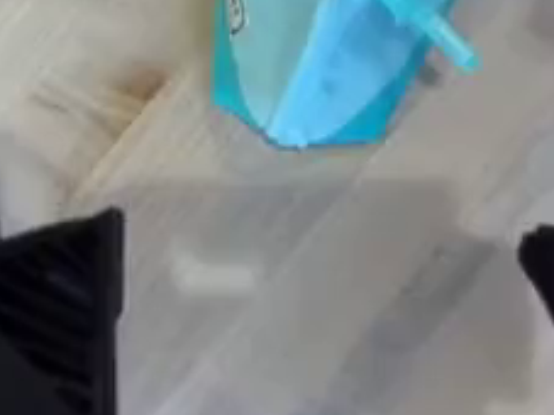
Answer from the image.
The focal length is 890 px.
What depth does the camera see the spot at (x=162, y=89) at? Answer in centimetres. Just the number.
40.0
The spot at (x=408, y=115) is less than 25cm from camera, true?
no
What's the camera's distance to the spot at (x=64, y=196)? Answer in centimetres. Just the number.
39.4
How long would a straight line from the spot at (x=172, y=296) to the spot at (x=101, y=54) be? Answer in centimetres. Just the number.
11.5
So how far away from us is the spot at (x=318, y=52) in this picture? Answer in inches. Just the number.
12.7
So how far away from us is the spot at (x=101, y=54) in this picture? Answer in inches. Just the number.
15.7
